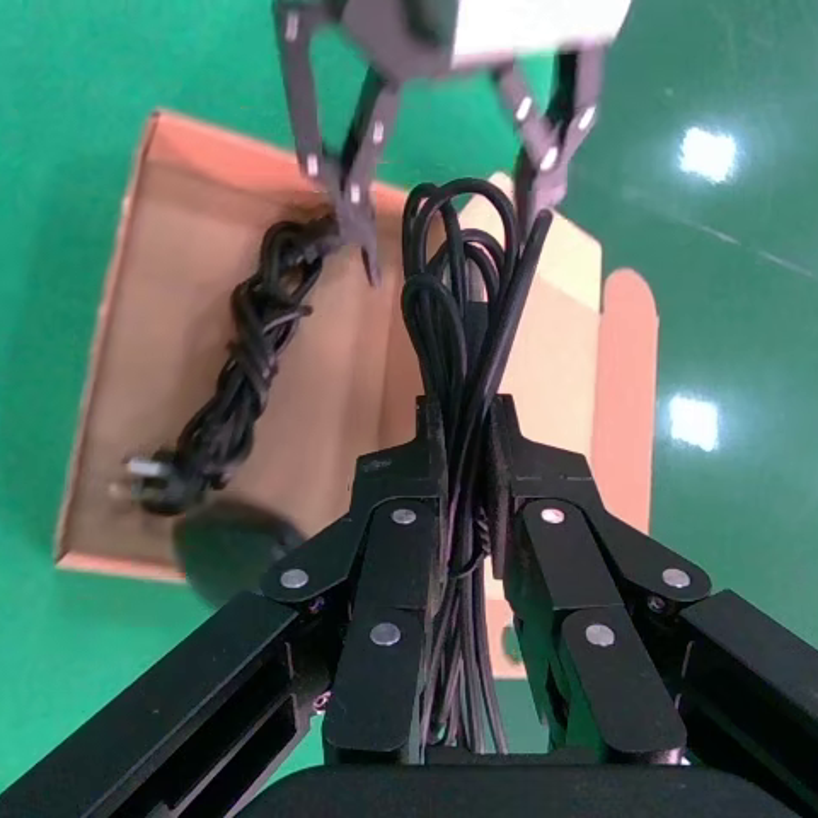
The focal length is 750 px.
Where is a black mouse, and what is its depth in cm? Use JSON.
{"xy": [232, 546], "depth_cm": 40.8}
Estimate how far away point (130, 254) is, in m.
0.406
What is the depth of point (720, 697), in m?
0.091
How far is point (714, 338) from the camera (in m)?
0.621
